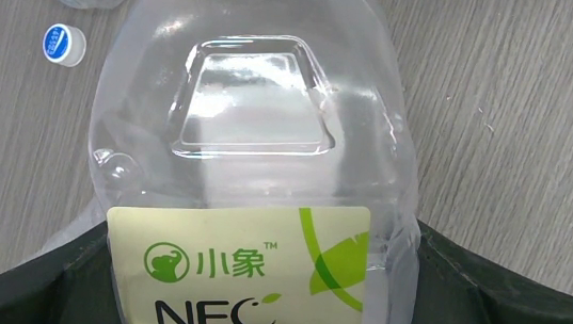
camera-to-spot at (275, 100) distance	85 mm.
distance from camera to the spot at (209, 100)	85 mm.
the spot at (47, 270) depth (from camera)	89 mm.
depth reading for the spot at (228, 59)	86 mm.
